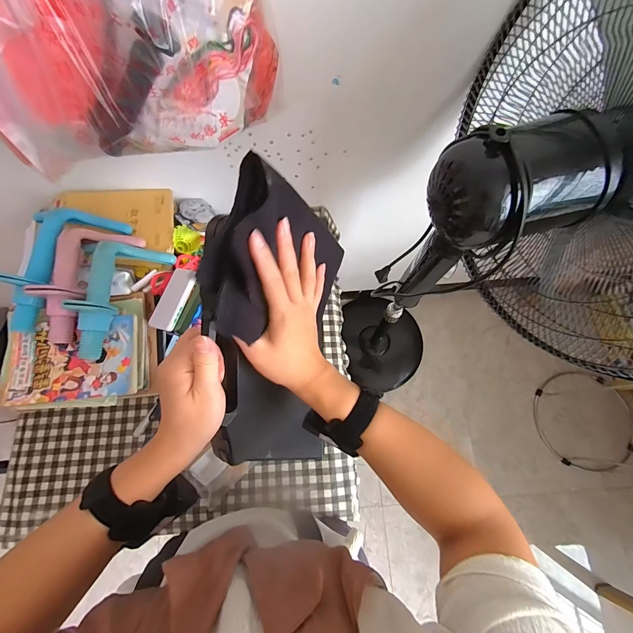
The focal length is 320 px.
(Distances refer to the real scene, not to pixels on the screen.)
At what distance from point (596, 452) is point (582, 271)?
3.759ft

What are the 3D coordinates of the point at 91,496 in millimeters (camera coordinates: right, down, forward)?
(-182, 146, 263)

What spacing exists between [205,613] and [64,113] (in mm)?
554

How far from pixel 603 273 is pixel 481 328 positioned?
967 millimetres

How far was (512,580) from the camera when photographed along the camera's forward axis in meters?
0.217

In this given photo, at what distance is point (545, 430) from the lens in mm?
1234

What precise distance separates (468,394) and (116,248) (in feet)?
4.178

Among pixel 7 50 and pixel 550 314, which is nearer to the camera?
pixel 7 50

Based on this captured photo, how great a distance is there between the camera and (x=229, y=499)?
1.937 ft

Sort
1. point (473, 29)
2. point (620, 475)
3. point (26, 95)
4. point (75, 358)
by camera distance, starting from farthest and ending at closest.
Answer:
point (620, 475) > point (75, 358) > point (473, 29) > point (26, 95)

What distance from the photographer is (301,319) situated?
31.2 cm

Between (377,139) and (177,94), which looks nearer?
(177,94)

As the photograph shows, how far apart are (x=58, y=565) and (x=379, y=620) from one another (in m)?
0.243

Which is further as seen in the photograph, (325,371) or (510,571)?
(325,371)

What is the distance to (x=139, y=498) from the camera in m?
0.271

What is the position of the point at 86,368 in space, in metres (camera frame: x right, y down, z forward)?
(-0.405, 0.092, 0.570)

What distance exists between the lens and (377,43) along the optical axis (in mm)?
461

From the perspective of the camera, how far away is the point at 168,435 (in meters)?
0.277

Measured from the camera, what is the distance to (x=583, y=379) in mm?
1251

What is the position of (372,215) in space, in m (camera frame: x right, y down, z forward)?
(0.178, -0.323, 1.029)

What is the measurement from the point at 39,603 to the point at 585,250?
68.3 cm

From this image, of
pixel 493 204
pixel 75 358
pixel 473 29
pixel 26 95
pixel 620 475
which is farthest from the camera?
pixel 620 475

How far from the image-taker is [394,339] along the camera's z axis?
1.443 metres
